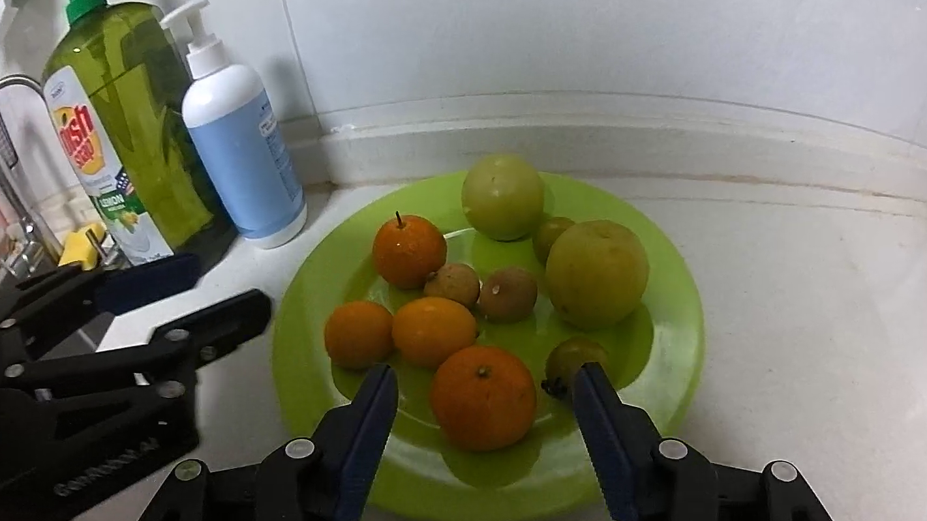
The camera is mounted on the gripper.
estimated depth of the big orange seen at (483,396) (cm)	14.0
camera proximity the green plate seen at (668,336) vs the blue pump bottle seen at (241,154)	green plate
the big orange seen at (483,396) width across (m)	0.040
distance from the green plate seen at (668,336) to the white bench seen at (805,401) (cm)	9.2
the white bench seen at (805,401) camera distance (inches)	5.9
